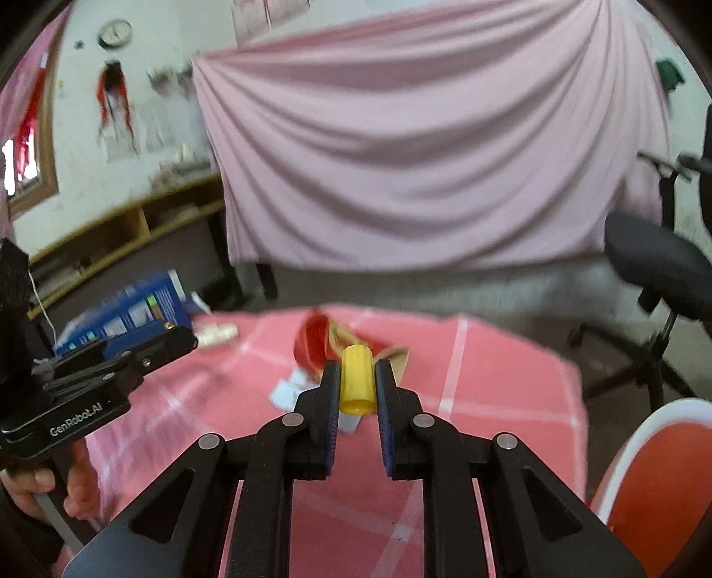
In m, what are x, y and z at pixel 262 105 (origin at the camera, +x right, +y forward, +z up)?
(-0.355, 0.833, 0.747)

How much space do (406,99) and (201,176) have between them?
817mm

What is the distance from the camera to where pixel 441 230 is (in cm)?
86.5

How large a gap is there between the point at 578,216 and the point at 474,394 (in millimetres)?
860

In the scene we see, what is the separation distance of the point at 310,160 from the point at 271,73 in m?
0.42

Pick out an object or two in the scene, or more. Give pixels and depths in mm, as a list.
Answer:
- small yellow cylinder (356, 381): 113 mm
- crushed red paper cup (318, 347): 202 mm

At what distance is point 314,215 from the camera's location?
3.285 feet

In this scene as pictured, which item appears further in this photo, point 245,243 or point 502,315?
point 245,243

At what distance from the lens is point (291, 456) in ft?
0.22

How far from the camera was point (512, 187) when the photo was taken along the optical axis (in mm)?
705

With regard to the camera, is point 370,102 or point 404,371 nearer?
point 404,371

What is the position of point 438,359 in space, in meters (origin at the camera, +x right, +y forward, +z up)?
(0.071, 0.218, -0.052)

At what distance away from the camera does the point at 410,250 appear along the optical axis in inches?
36.92

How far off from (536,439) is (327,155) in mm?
970

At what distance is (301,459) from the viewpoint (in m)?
0.07

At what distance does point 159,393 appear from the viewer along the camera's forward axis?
0.21 m

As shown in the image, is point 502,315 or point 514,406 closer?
point 514,406

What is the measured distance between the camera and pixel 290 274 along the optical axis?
1.32 m
